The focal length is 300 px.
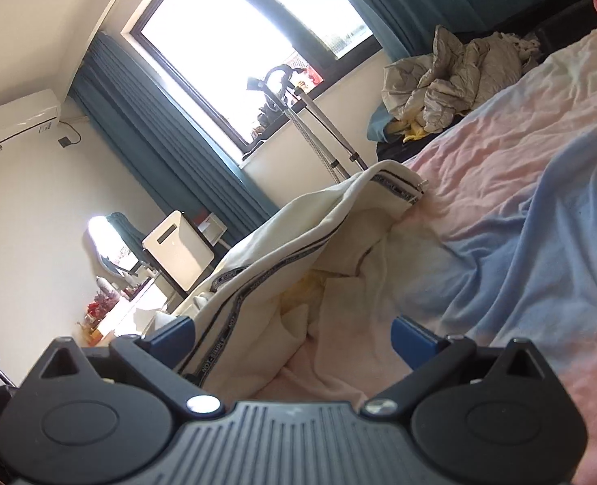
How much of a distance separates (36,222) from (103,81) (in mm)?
1144

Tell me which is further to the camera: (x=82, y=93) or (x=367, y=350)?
(x=82, y=93)

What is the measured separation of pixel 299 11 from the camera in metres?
1.434

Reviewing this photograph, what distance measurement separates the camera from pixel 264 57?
1.682m

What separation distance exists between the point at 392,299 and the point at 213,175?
1.775 m

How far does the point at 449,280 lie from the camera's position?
275 mm

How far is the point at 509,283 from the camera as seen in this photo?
0.209 m

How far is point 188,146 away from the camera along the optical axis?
5.953 feet

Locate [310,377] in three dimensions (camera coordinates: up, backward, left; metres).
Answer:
(-0.141, -0.295, -0.013)

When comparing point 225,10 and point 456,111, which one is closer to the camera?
point 456,111

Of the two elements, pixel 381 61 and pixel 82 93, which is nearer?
pixel 381 61

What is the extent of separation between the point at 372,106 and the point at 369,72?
0.641 feet

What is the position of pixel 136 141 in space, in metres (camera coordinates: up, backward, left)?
(0.737, -1.881, 1.169)

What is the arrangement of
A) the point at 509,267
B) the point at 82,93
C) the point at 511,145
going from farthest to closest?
the point at 82,93 → the point at 511,145 → the point at 509,267

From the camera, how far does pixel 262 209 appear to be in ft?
6.345

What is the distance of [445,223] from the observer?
35.4cm

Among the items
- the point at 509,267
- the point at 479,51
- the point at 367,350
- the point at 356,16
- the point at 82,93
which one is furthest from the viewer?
the point at 82,93

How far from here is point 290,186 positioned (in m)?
1.899

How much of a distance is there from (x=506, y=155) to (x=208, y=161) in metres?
1.779

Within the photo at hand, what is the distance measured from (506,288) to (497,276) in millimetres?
25

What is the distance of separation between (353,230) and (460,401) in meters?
0.373

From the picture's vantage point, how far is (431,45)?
119.0 cm

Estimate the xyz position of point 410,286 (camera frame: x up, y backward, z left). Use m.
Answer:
(-0.047, -0.313, -0.122)
